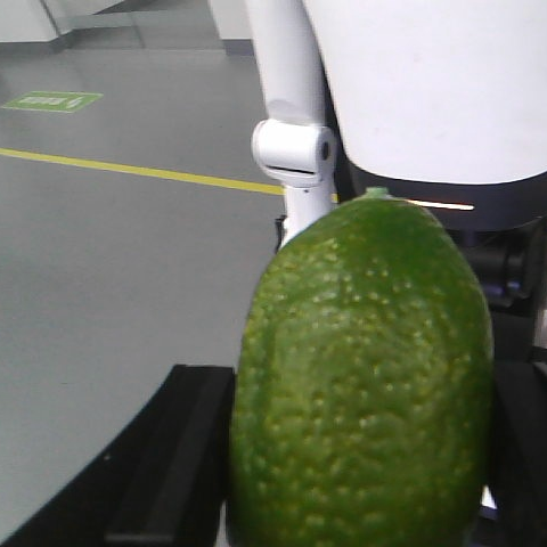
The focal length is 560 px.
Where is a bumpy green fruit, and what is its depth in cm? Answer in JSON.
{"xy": [360, 439], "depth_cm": 9.6}
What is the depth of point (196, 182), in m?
2.559
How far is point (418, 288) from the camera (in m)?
0.108
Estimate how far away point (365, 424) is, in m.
0.097
